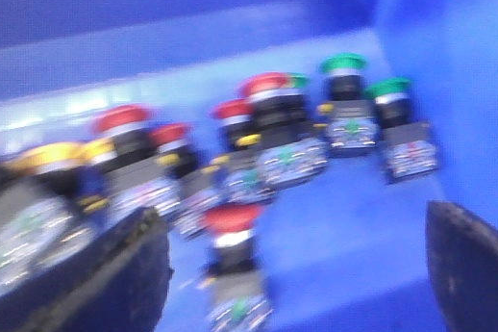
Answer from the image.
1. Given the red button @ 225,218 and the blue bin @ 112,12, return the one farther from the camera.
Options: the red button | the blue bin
the blue bin
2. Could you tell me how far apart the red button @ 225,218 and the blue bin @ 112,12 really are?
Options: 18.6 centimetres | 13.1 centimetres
18.6 centimetres
